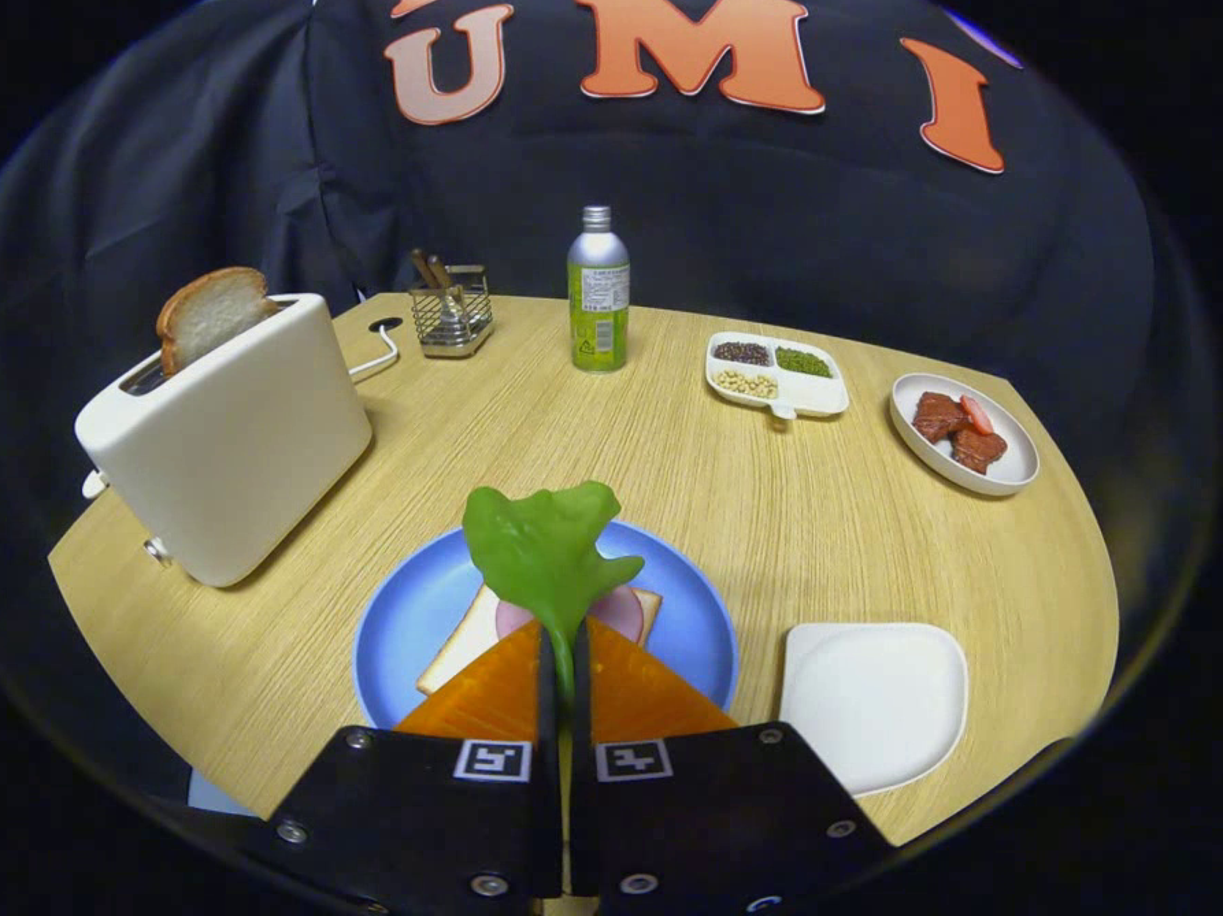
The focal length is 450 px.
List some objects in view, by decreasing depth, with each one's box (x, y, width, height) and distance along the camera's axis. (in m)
metal wire basket: [409, 266, 85, 91], 0.511 m
white divided tray: [704, 331, 145, 89], 0.414 m
green aluminum bottle: [567, 205, 62, 167], 0.403 m
brown meat piece: [912, 392, 58, 52], 0.351 m
blue plate: [353, 522, 385, 206], 0.229 m
white toaster: [74, 294, 299, 292], 0.226 m
white bread slice: [155, 267, 124, 110], 0.217 m
white bread slice: [416, 585, 245, 109], 0.215 m

